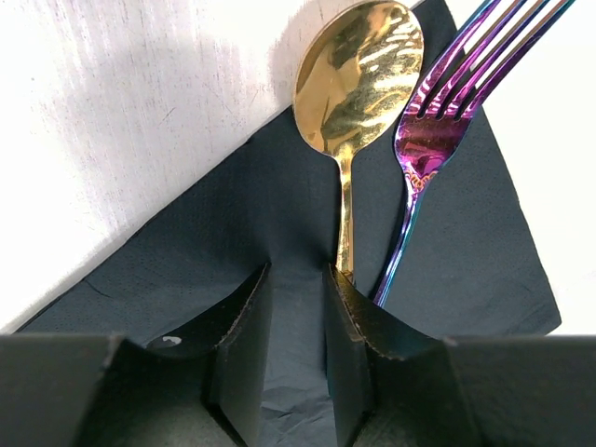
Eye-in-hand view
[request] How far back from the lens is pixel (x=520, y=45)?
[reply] 0.114m
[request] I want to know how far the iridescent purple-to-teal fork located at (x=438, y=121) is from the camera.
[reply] 0.123m
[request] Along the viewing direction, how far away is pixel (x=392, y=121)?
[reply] 0.119m
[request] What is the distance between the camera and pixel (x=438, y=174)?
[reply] 0.138m
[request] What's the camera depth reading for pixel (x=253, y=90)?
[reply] 0.109m
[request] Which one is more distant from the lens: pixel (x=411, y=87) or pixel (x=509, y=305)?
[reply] pixel (x=509, y=305)
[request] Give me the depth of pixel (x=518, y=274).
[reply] 0.181m
